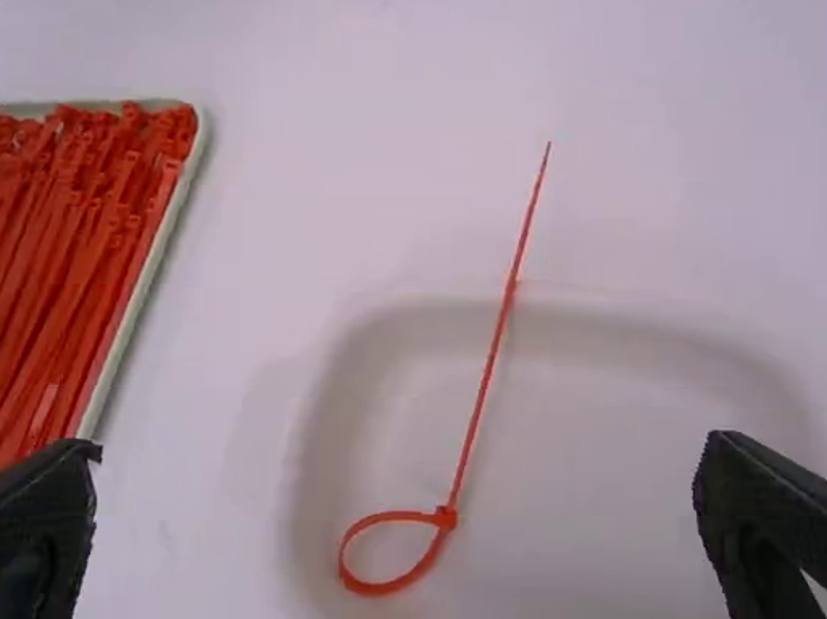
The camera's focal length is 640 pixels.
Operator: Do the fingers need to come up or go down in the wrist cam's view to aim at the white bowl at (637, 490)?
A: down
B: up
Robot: A
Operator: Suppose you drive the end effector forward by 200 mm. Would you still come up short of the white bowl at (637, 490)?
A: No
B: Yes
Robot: A
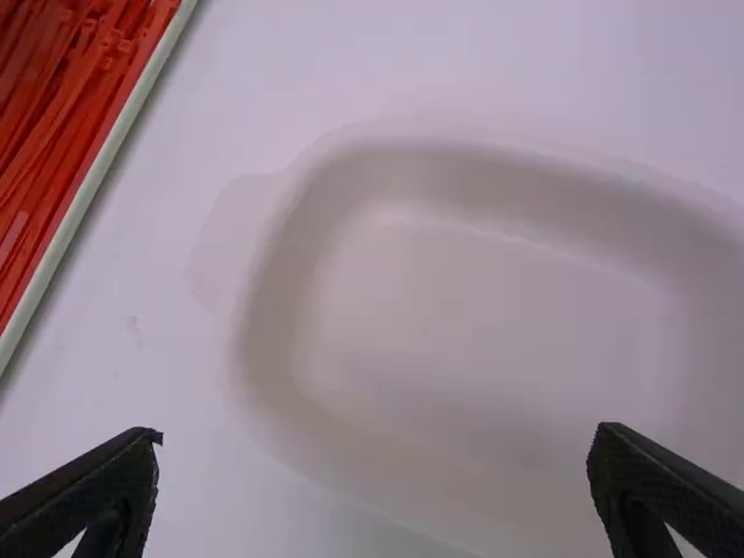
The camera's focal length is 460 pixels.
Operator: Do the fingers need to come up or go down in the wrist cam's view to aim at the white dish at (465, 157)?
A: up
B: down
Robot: A
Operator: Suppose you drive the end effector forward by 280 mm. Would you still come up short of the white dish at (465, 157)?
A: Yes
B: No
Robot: B
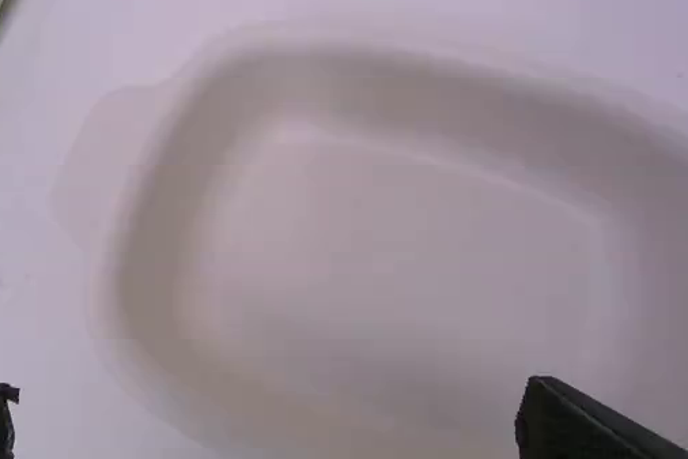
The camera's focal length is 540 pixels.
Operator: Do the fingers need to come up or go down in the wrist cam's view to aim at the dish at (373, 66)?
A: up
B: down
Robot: A
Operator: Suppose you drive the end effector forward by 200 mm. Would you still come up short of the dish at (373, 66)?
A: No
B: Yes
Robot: A
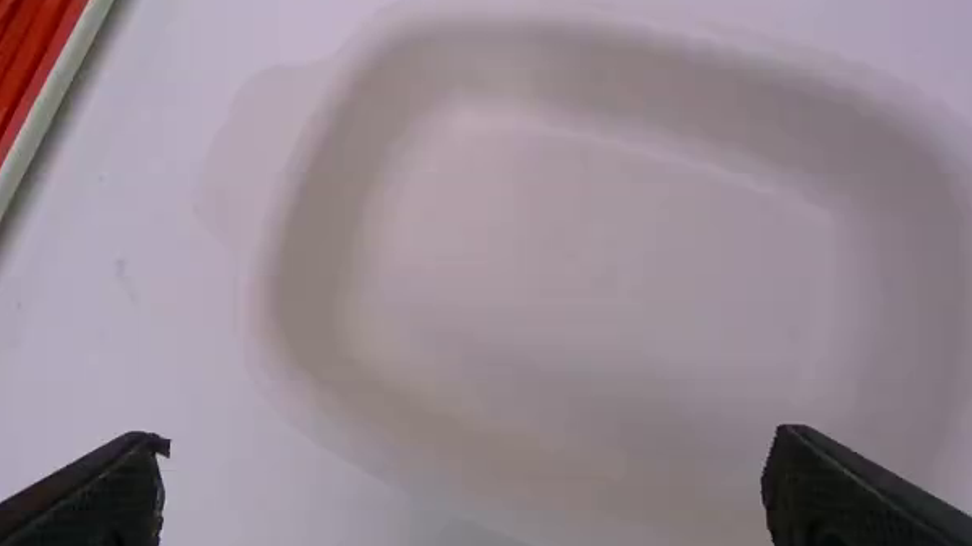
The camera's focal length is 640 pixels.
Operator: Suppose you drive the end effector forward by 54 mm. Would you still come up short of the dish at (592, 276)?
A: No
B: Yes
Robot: B
